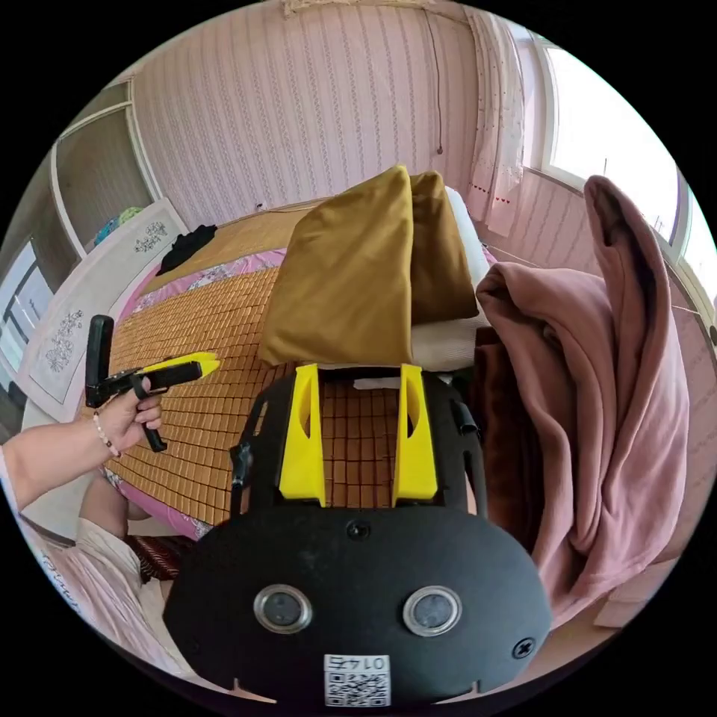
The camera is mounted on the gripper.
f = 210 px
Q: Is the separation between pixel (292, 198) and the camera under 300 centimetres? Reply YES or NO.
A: YES
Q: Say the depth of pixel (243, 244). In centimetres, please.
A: 98.7 centimetres
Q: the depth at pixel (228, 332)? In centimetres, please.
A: 58.6 centimetres
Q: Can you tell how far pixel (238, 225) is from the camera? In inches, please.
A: 48.6 inches
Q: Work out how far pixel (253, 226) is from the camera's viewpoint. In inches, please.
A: 45.0 inches
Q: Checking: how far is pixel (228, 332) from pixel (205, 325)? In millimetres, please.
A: 153 millimetres
